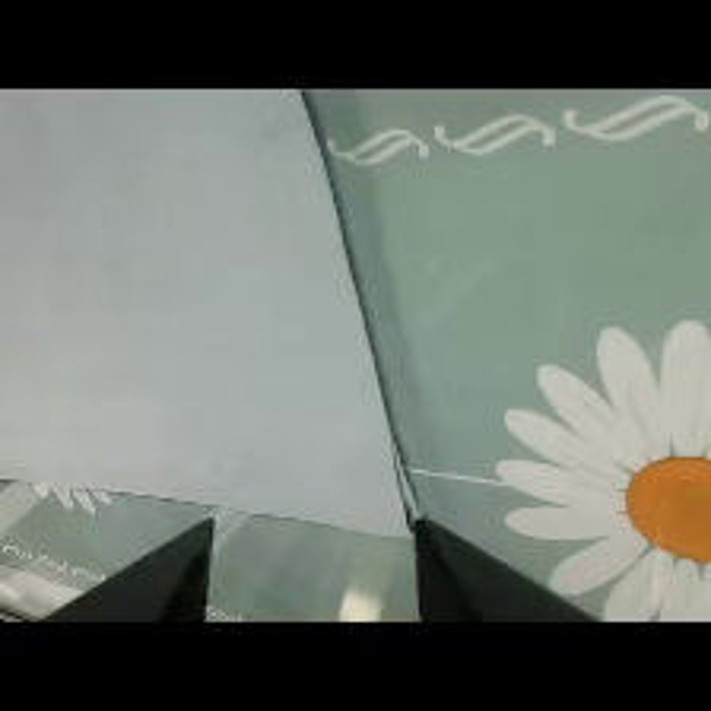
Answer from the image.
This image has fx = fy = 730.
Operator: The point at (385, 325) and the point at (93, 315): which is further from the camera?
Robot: the point at (93, 315)
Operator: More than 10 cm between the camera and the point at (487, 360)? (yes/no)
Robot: yes
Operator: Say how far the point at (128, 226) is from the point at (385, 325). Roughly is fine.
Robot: 11 cm
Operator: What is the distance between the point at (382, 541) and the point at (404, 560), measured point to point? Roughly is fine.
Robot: 1 cm
